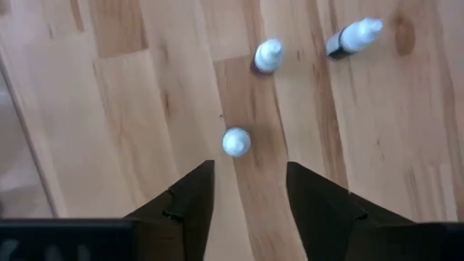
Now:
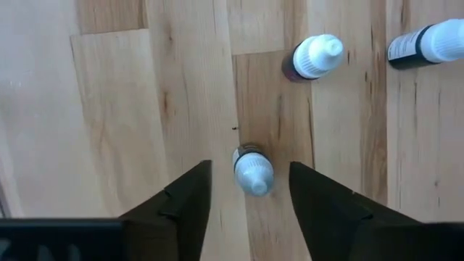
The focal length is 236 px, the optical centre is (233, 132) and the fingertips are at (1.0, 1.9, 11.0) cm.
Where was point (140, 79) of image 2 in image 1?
[146, 87]
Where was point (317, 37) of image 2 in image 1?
[266, 42]
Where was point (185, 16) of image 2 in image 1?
[175, 35]
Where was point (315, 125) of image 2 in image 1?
[281, 108]
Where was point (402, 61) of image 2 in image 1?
[335, 54]
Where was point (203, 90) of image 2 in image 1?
[194, 89]
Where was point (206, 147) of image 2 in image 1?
[200, 132]
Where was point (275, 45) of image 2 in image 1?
[244, 51]
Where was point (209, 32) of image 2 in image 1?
[194, 45]
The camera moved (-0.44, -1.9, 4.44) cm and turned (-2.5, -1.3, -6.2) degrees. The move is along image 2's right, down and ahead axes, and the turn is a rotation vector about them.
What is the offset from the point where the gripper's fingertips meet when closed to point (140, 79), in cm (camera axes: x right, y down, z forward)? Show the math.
Match in image 1: (146, 87)
Lens distortion: small
Corrected for the turn = (146, 87) rotated by (2.5, 1.3, 6.2) degrees = (157, 68)
Shift in x = 157 − 140 = 17 px
Pixels from centre = 157 − 233 = -76 px
Depth = (focal length × move right − pixels from centre × move ahead) ÷ shift = (236 × (-0.44) − (-76) × 4.44) ÷ 17 = (-103.84 − (-337.44)) ÷ 17 = 233.6 ÷ 17 = 13.7 cm
Right of the camera = (x − centre x) × depth ÷ focal length = (140 − 233) × 13.7 ÷ 236 = -5.4 cm
Down from the camera = (y − centre y) × depth ÷ focal length = (79 − 132) × 13.7 ÷ 236 = -3.1 cm
Offset = (right, down, depth) − fingertips = (-5.4, -3.1, 13.7) − (1.0, 1.9, 11.0) = (-6.4, -5.0, 2.7) cm
If I closed now, would that point be between the fingertips? no
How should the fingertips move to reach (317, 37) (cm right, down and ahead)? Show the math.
Match in image 1: (266, 42)
Lens distortion: small
Corrected for the turn = (266, 42) rotated by (2.5, 1.3, 6.2) degrees = (282, 34)
Shift in x = 282 − 317 = -35 px
Pixels from centre = 282 − 233 = 49 px
Depth = (focal length × move right − pixels from centre × move ahead) ÷ shift = (236 × (-0.44) − 49 × 4.44) ÷ (-35) = (-103.84 − 217.56) ÷ (-35) = -321.4 ÷ (-35) = 9.2 cm
Right of the camera = (x − centre x) × depth ÷ focal length = (317 − 233) × 9.2 ÷ 236 = 3.3 cm
Down from the camera = (y − centre y) × depth ÷ focal length = (37 − 132) × 9.2 ÷ 236 = -3.7 cm
Offset = (right, down, depth) − fingertips = (3.3, -3.7, 9.2) − (1.0, 1.9, 11.0) = (2.3, -5.6, -1.8) cm
If I closed now, would that point be between the fingertips? no
